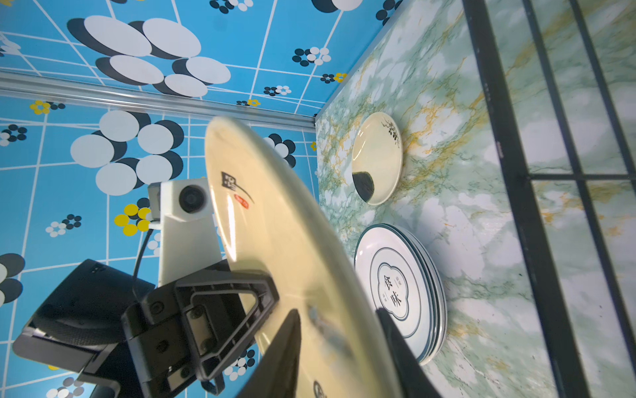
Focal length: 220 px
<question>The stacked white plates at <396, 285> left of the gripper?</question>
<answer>no</answer>
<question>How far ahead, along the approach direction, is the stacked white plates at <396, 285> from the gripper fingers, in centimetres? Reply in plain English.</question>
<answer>Around 16.1 cm to go.</answer>
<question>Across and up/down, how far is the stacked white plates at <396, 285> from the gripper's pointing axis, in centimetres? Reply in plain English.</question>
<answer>It's 8.9 cm to the right and 15.4 cm down in the gripper's frame.</answer>
